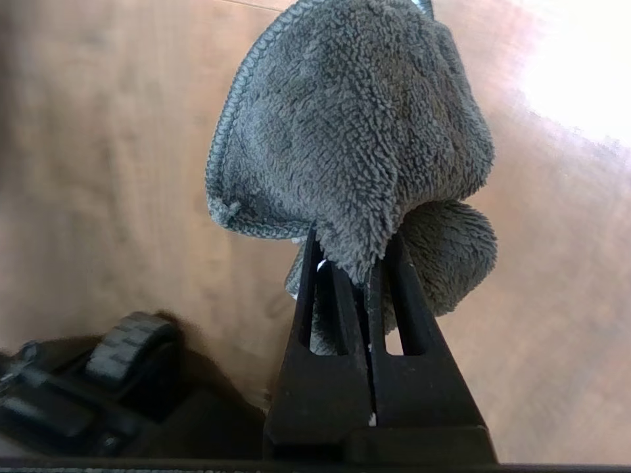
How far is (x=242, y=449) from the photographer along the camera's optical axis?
1.772 feet

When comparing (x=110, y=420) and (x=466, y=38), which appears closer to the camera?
(x=466, y=38)

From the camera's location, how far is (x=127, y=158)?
52.2 centimetres

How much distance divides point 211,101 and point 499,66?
28.1cm

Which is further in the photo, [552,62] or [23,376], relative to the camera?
[23,376]

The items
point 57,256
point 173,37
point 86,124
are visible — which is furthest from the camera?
point 57,256

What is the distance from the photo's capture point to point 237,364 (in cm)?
61.4

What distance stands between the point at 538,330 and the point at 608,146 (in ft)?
0.646

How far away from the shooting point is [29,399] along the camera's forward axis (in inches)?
17.09

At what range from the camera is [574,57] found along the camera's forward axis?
13.20 inches

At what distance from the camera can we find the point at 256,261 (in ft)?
1.712

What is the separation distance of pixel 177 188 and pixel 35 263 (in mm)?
337

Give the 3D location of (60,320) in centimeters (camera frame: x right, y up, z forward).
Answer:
(-43.3, -14.2, 71.4)

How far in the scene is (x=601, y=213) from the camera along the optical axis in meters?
0.377

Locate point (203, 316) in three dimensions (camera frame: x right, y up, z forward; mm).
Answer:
(-159, -113, 596)

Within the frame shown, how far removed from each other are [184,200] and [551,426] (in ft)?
1.681

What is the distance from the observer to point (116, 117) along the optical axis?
50.3 centimetres

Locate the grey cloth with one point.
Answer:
[350, 125]
